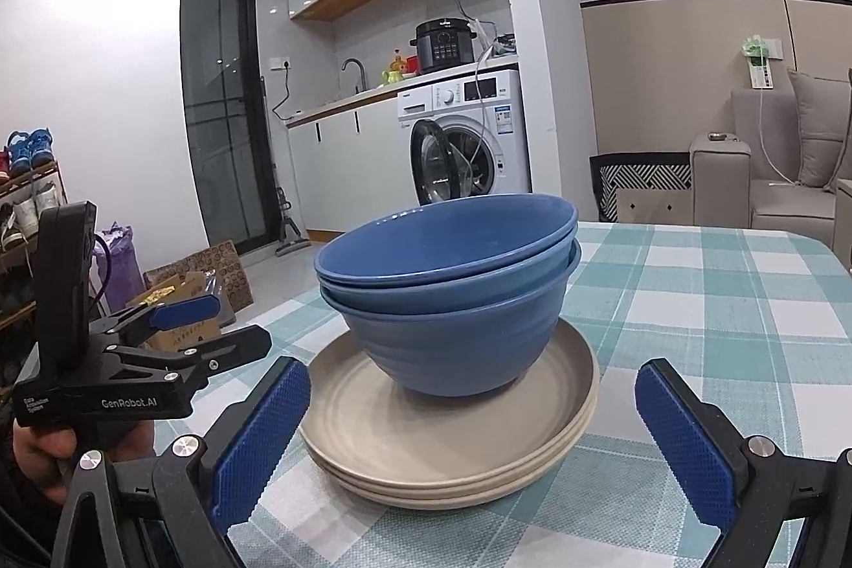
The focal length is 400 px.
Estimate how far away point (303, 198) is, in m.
2.620
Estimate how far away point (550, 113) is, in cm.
142.6
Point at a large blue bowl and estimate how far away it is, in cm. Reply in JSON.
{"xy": [503, 284], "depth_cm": 18.0}
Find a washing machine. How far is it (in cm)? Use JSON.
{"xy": [463, 125], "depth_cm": 159.2}
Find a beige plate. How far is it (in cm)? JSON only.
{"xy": [384, 436], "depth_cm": 22.2}
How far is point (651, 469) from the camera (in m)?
0.182
